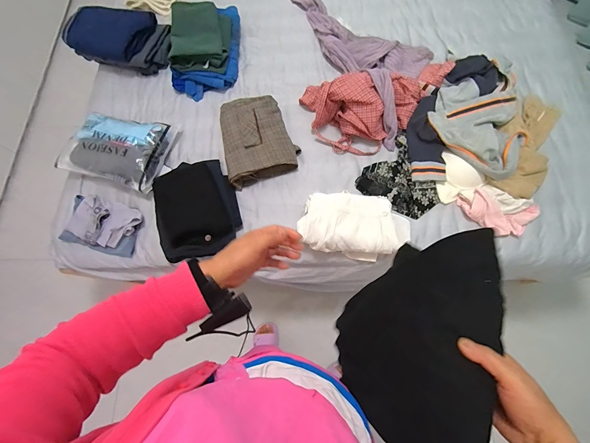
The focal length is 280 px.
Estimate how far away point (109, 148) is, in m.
0.837
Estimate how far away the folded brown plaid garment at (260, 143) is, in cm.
87.8
